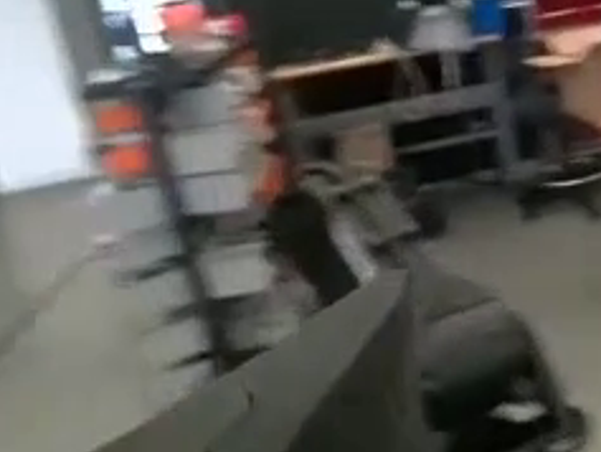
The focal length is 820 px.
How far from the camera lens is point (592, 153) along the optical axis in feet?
13.794

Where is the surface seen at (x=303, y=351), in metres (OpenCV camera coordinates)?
(0.001, 0.012, 0.082)

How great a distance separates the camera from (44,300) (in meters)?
4.638

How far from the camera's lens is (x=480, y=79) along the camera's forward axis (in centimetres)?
417.3

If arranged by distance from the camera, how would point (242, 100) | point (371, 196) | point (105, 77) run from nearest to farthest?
point (371, 196) < point (105, 77) < point (242, 100)

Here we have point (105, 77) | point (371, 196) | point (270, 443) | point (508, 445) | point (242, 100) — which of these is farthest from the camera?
point (242, 100)

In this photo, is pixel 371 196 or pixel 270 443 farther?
pixel 371 196

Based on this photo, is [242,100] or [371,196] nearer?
[371,196]

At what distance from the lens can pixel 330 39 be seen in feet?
14.661

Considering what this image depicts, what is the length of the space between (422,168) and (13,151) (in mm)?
2602

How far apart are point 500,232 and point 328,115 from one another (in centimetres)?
104.9

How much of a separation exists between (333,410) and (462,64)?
4275 millimetres

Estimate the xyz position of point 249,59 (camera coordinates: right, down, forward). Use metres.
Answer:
(-0.193, -0.694, 3.529)

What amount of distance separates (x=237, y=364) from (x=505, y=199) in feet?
7.072

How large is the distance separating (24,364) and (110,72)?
1.704 m

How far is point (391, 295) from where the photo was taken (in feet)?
0.316

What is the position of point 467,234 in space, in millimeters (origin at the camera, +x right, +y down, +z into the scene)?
(849, 49, 4105)

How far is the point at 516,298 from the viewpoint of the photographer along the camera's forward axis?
3.291m

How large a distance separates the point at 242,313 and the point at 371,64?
1789mm

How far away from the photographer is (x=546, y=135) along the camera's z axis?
419.7 centimetres

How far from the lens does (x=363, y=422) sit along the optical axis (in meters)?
0.083

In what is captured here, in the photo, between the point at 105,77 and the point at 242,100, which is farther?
the point at 242,100

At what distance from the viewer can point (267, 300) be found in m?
3.032
